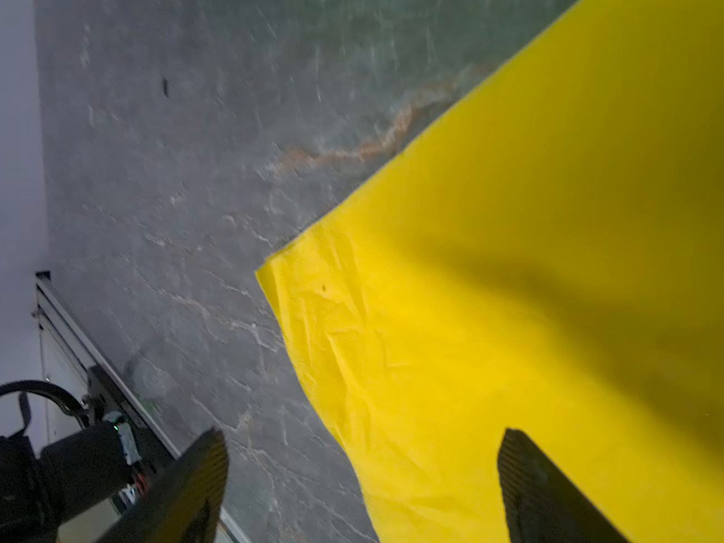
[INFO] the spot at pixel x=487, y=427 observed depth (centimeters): 14
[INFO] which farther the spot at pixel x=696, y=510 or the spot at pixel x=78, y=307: spot at pixel x=78, y=307
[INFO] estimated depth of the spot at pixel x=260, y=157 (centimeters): 20
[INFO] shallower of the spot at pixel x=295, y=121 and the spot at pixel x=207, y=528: spot at pixel x=207, y=528
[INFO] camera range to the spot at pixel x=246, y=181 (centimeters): 21
